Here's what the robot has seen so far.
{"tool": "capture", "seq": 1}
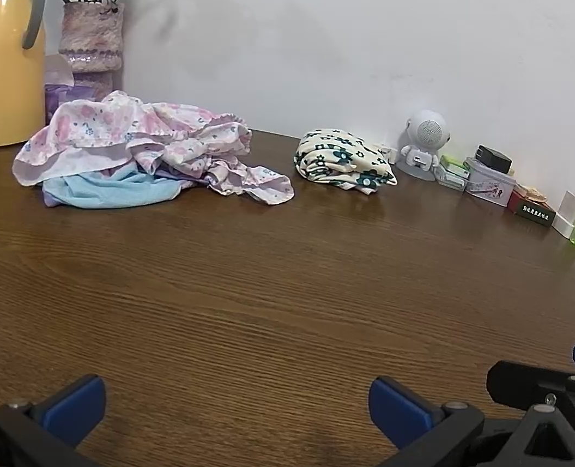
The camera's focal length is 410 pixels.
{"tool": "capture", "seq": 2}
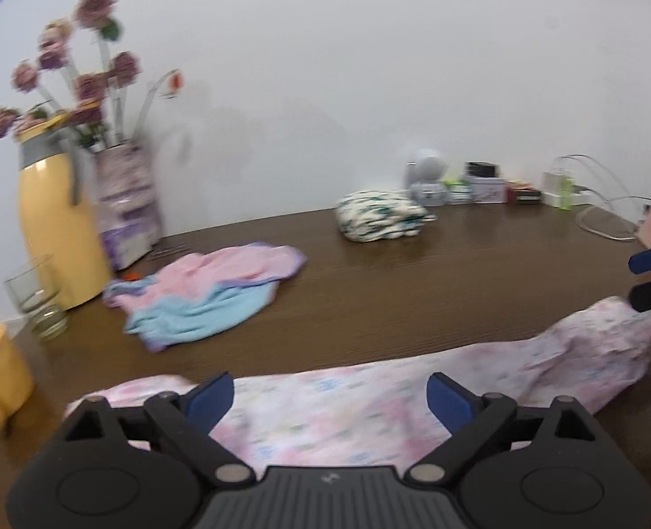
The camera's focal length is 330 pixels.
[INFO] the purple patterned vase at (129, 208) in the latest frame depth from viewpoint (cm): 60
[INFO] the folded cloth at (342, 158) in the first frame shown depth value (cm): 56
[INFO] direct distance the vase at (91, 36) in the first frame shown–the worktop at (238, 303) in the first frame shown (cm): 65
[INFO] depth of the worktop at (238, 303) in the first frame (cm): 30
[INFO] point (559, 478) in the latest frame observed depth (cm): 4
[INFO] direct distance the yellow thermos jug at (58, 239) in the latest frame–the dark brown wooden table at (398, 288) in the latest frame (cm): 51
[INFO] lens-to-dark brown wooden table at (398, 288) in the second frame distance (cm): 39
